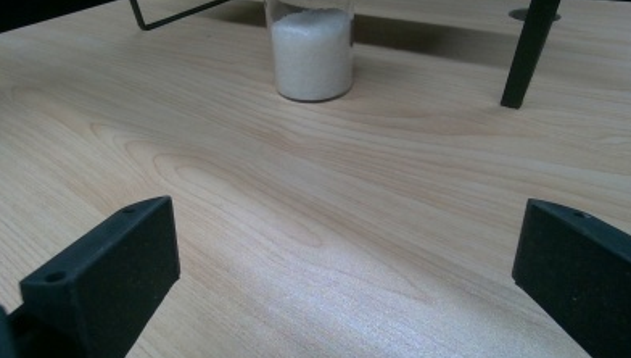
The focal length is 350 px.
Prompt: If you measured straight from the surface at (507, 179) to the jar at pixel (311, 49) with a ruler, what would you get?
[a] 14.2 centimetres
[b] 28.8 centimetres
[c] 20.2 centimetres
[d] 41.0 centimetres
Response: [a] 14.2 centimetres

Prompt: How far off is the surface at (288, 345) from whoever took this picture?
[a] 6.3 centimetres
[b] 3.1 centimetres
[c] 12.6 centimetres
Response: [c] 12.6 centimetres

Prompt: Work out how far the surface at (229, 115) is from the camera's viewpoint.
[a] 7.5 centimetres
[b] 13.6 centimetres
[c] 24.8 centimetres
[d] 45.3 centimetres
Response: [c] 24.8 centimetres

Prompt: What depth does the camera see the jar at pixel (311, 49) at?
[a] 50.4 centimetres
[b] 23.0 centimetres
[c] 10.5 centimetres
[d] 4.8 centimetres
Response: [b] 23.0 centimetres

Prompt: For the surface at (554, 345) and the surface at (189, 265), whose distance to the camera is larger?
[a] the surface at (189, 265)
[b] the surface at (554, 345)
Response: [a] the surface at (189, 265)

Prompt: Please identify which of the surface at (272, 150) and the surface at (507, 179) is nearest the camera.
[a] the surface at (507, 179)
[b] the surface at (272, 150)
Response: [a] the surface at (507, 179)

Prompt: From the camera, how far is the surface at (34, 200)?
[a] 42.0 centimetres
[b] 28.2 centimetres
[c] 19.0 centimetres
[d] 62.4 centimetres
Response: [c] 19.0 centimetres

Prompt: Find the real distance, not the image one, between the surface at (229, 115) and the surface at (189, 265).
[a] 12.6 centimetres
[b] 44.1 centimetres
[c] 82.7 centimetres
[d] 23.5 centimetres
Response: [a] 12.6 centimetres

